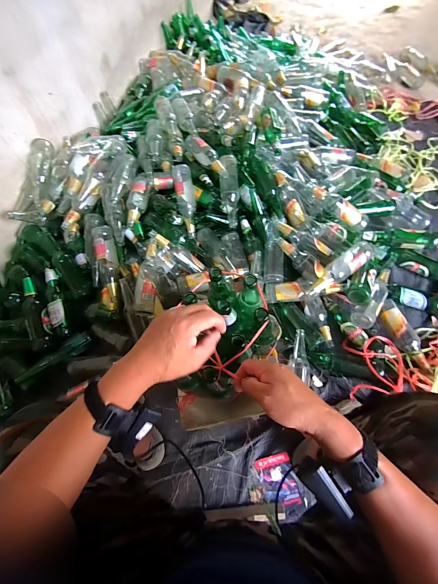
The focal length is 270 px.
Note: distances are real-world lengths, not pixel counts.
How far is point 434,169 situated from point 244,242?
96.8 centimetres

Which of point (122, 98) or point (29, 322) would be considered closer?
point (29, 322)

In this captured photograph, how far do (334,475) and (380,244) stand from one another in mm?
922

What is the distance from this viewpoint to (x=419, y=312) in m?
0.919

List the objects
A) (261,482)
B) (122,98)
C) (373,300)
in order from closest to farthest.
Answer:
1. (261,482)
2. (373,300)
3. (122,98)

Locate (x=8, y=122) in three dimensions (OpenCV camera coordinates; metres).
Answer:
(-0.716, -0.578, 0.903)

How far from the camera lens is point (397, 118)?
1360mm

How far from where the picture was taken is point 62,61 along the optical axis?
0.998 m

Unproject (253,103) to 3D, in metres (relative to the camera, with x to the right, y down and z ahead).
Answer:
(0.144, -0.794, 1.118)

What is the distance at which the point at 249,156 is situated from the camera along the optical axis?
40.57 inches

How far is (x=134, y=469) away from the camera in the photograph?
507 millimetres

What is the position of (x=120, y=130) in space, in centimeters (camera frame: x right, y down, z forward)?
(-42.6, -69.6, 114.1)

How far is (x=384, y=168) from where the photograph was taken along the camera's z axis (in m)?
1.148

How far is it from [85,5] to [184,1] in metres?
0.949

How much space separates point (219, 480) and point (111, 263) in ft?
2.530

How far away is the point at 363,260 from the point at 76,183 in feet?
3.302

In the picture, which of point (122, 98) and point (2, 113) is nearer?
point (2, 113)

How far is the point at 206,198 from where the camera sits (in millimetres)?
1012

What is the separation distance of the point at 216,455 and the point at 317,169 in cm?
114.1

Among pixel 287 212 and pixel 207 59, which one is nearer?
pixel 287 212

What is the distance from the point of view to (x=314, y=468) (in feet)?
1.041

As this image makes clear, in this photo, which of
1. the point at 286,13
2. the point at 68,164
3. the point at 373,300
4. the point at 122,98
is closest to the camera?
the point at 373,300

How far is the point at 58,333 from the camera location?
90.7 cm
